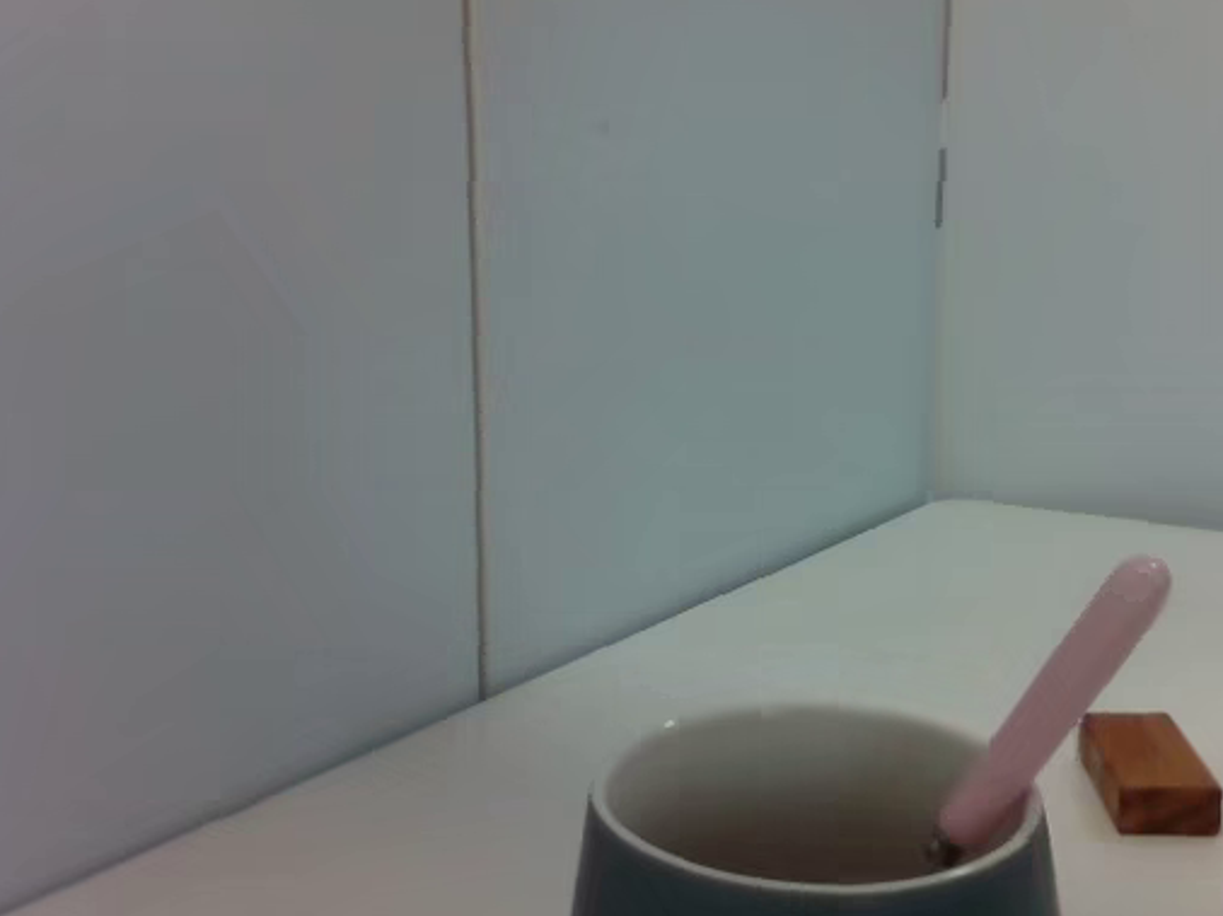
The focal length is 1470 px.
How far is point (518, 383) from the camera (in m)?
0.539
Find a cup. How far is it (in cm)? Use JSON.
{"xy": [815, 907], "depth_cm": 22.0}
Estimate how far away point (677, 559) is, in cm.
64.2
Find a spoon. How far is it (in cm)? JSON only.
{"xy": [1059, 699], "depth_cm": 25.5}
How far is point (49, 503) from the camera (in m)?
0.387
